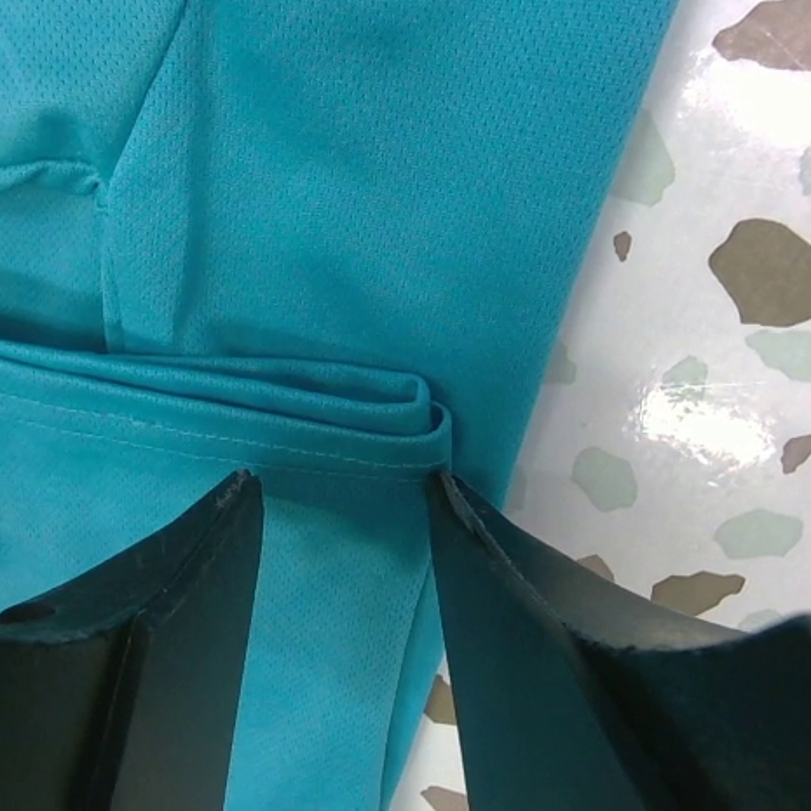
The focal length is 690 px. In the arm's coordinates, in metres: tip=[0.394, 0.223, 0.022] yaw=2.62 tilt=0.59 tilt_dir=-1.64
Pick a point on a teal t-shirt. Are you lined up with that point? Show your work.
Teal t-shirt: at (131, 236)
Going straight down, the gripper lands at: (343, 483)
Offset right in the picture: about -0.042 m
Offset up in the picture: about 0.053 m
Picture right, in the arm's axes = (cos(yaw), sin(yaw)) = (cos(2.62), sin(2.62)) = (-0.867, 0.498)
Picture up, in the arm's axes = (-sin(yaw), cos(yaw)) = (-0.498, -0.867)
Move = offset right * picture right + offset up * picture up = -0.042 * (-0.867, 0.498) + 0.053 * (-0.498, -0.867) = (0.010, -0.067) m
New position = tip + move = (0.394, 0.223) + (0.010, -0.067) = (0.404, 0.156) m
Distance to move = sqrt(0.010^2 + (-0.067)^2) = 0.068 m
Lined up (within 0.02 m)? 0.068 >= 0.02, so no
